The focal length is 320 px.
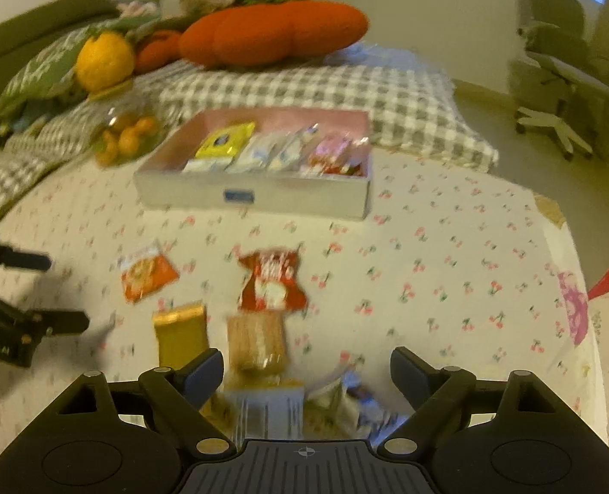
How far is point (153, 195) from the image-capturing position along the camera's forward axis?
326 millimetres

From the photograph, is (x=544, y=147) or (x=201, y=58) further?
(x=544, y=147)

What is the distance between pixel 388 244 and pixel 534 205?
0.790 ft

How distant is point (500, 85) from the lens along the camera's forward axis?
1.673 metres

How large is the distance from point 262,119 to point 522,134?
164.3 centimetres

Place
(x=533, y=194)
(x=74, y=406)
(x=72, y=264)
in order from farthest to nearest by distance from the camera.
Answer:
(x=533, y=194)
(x=72, y=264)
(x=74, y=406)

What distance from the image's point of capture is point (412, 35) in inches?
67.96

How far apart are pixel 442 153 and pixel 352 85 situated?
0.555 feet

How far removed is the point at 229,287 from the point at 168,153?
226mm

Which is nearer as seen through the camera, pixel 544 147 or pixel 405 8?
pixel 544 147

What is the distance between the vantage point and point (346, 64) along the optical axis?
21.27 inches

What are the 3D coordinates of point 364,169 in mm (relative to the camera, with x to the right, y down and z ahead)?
(59, -78, 308)

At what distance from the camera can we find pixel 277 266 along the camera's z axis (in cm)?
22.4

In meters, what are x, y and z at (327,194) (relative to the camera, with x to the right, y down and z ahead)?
(0.022, -0.049, 0.295)

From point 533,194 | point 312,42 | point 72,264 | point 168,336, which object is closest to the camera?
point 168,336

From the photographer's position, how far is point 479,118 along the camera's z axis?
1.501 metres

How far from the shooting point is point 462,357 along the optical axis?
20.0 centimetres

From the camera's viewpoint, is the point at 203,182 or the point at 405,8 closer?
the point at 203,182

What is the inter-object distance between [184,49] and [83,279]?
458mm

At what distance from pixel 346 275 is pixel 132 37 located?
49.4 centimetres

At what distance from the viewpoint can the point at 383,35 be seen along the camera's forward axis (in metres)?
1.808

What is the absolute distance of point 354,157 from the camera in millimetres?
383

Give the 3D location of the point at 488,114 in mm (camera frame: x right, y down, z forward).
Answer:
(1083, -819, 1572)
